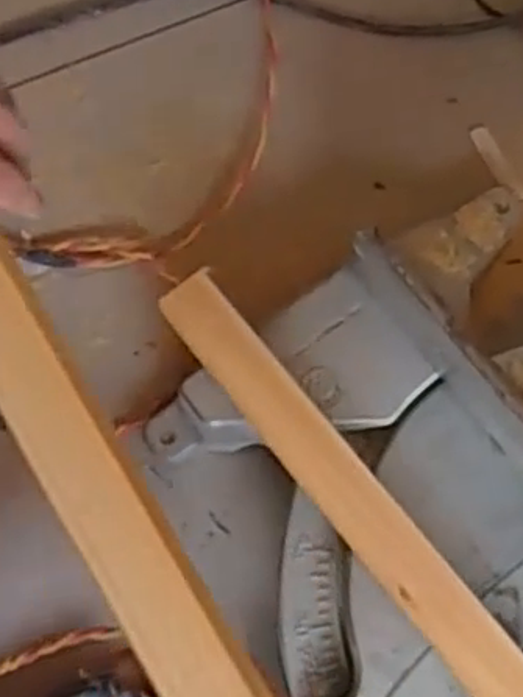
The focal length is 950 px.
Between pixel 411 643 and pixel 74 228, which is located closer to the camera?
pixel 411 643

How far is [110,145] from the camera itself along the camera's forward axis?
66.2 cm

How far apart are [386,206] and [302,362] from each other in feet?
0.530

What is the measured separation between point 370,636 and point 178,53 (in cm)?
41.8

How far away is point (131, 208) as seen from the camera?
0.648 meters

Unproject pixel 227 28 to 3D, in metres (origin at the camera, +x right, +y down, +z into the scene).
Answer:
(-0.025, -0.233, 0.679)

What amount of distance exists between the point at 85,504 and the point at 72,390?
0.042m

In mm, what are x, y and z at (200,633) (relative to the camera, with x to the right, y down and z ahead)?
(-21, 99, 344)

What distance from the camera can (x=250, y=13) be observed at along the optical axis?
680 millimetres

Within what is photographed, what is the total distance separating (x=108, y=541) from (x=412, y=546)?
0.575ft

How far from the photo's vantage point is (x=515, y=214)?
615 millimetres

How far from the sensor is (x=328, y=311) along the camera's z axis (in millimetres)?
544

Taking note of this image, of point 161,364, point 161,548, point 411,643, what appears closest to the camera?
point 161,548

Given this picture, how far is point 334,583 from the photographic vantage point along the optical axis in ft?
1.718

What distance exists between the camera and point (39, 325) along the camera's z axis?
1.251ft

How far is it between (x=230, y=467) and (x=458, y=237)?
0.664 ft

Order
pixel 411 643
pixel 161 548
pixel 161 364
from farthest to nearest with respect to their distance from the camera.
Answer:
pixel 161 364 > pixel 411 643 > pixel 161 548

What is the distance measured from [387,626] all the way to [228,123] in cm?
35.0

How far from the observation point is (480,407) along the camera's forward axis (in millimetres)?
524

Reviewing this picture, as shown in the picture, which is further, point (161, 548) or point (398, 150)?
point (398, 150)

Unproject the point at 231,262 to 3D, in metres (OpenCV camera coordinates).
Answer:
(-0.019, -0.057, 0.627)

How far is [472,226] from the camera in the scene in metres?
0.601
